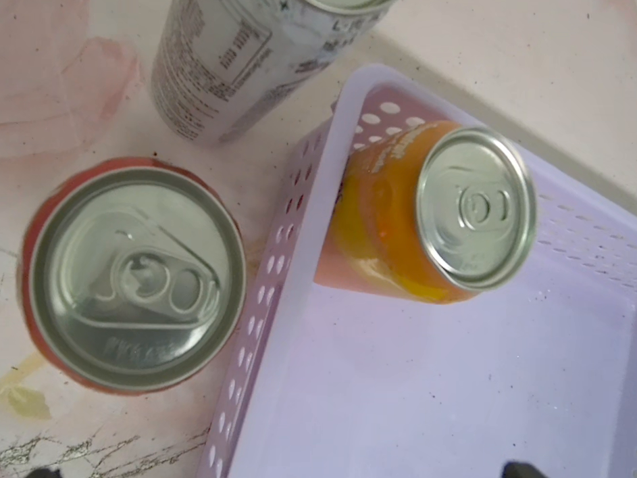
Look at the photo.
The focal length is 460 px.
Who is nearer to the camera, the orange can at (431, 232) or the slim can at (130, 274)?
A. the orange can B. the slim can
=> B. the slim can
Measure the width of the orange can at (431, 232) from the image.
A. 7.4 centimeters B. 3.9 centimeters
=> A. 7.4 centimeters
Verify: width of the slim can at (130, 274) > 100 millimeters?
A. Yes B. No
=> B. No
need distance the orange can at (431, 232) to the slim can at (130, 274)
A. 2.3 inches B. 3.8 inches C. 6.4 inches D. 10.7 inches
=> B. 3.8 inches
